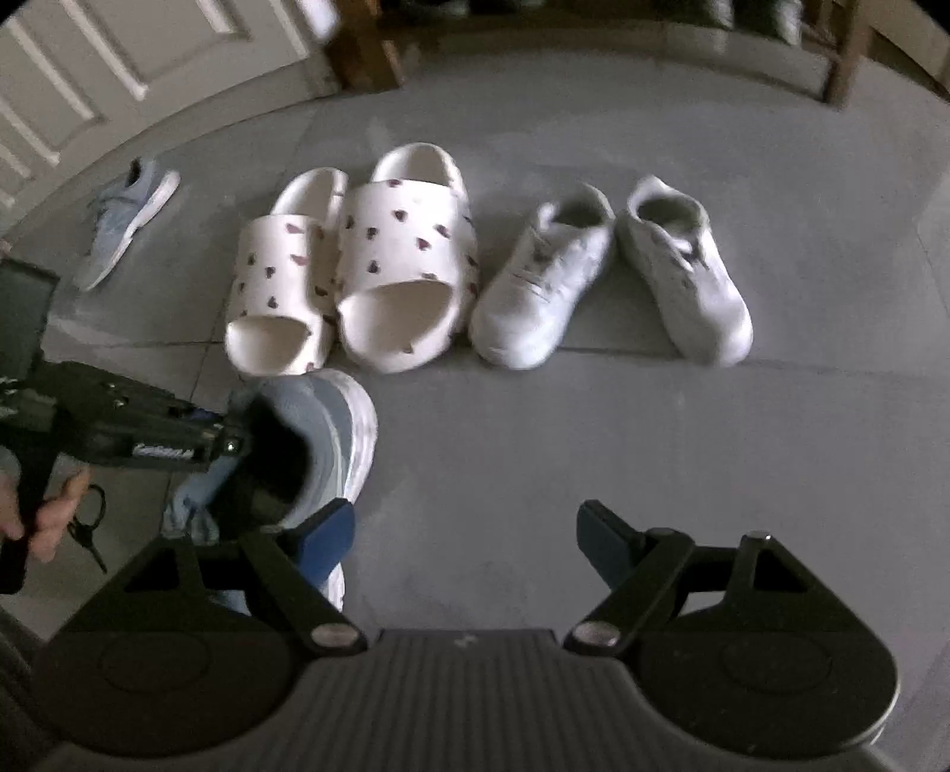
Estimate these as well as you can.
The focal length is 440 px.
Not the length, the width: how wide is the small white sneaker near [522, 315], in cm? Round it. About 6 cm across.
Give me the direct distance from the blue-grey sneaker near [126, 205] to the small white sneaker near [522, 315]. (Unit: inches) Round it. Around 25 in.
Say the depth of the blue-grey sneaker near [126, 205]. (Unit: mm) 481 mm.
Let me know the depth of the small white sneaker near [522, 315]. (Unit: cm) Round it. Estimated at 30 cm.
